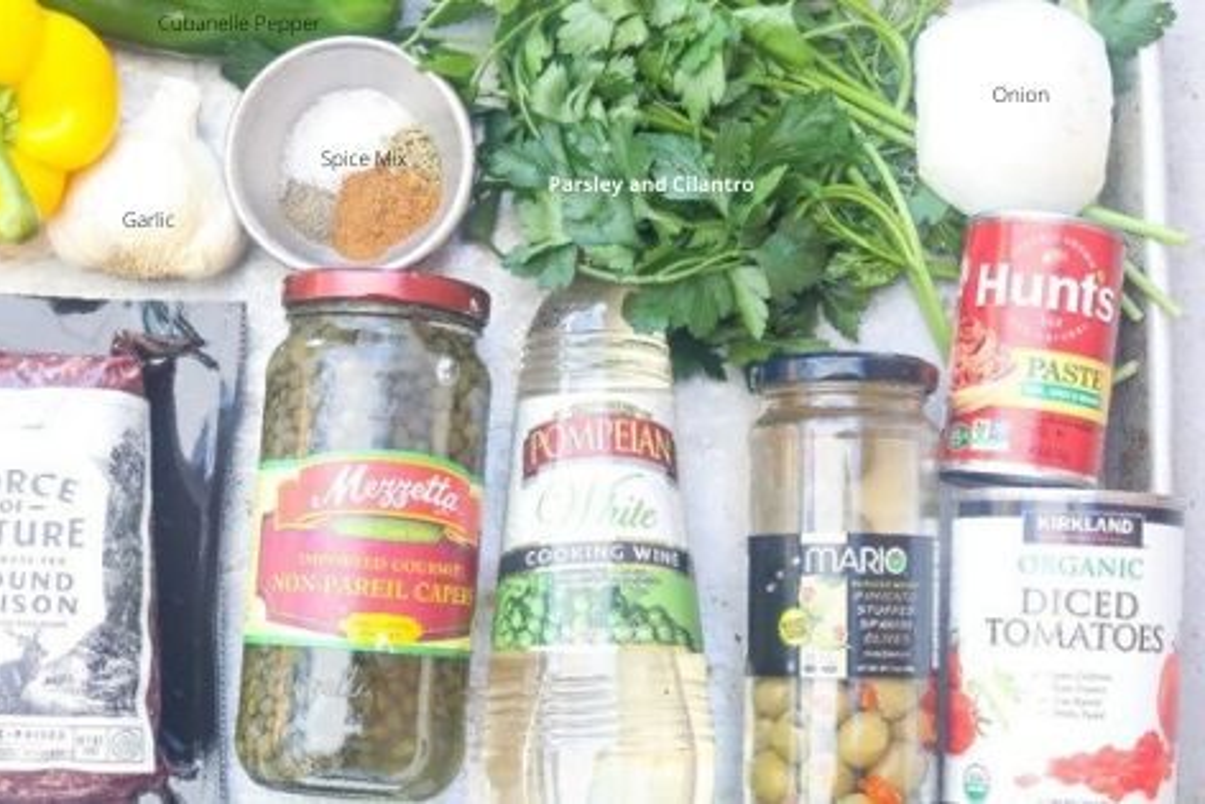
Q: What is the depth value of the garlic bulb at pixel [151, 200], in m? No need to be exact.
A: 1.02 metres
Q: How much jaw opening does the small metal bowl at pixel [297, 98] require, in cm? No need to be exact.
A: 8 centimetres
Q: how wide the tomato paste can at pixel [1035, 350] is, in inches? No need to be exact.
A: 2 inches
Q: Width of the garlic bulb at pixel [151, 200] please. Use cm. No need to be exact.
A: 6 centimetres
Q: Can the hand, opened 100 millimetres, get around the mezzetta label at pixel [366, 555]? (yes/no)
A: yes
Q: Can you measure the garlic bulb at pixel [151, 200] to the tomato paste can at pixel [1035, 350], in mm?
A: 297 millimetres
